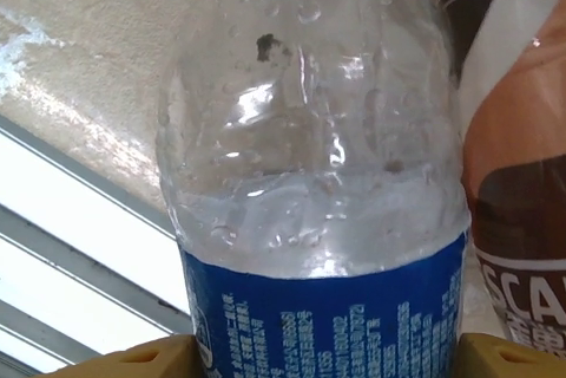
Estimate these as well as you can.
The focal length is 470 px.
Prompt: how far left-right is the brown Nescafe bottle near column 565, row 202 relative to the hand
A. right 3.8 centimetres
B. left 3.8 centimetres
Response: A. right 3.8 centimetres

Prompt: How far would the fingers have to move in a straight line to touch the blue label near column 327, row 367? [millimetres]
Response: 24 millimetres

